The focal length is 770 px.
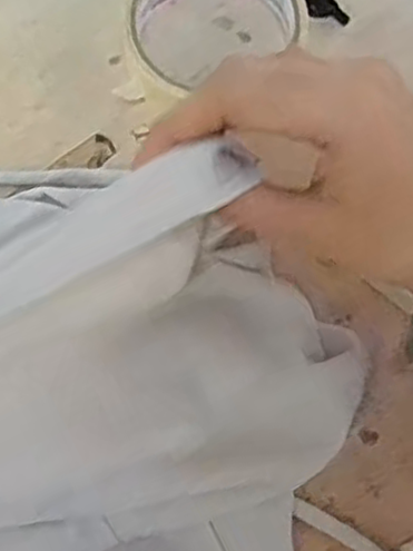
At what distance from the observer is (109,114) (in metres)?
0.387

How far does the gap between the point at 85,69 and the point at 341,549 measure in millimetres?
264

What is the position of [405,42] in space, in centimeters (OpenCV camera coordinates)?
(10.1, -11.7, 39.8)

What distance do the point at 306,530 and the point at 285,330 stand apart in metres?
0.088

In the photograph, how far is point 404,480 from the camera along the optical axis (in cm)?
33.6

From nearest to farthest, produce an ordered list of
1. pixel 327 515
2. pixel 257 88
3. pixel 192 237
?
pixel 257 88 → pixel 192 237 → pixel 327 515

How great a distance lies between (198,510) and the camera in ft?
1.028

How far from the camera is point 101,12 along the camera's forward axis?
40.6cm

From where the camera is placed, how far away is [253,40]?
39.6 cm

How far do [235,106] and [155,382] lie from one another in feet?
0.398

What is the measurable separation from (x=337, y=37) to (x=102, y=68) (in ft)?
0.394

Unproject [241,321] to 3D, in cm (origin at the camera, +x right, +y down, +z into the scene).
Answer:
(1.5, 2.0, 33.1)

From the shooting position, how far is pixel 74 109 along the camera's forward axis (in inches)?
15.40

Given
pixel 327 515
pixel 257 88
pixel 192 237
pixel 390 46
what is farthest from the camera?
pixel 390 46

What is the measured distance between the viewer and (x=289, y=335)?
1.063 feet

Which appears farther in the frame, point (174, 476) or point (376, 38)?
point (376, 38)

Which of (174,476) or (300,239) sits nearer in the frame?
(300,239)

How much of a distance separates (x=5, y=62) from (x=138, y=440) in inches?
8.33

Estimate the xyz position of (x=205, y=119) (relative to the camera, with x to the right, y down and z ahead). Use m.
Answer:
(0.000, -0.049, 0.247)

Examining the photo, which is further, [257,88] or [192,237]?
[192,237]

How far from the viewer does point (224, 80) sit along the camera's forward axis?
0.249 metres

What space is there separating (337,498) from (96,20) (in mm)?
266

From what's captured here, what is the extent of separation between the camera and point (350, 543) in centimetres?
32.4
